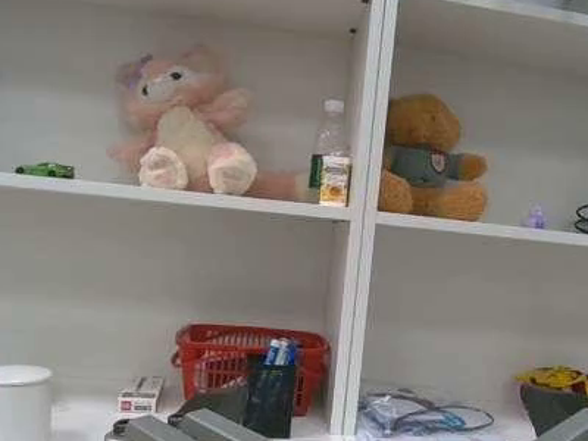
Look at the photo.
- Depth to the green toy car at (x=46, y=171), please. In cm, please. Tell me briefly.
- 89.1 cm from the camera.
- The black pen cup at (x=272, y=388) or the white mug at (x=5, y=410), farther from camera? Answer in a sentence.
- The black pen cup is further away.
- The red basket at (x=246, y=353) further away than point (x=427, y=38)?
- No
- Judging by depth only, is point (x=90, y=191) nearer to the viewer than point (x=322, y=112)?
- Yes
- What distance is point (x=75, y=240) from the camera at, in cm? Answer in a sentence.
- I'd say 108.2 cm.
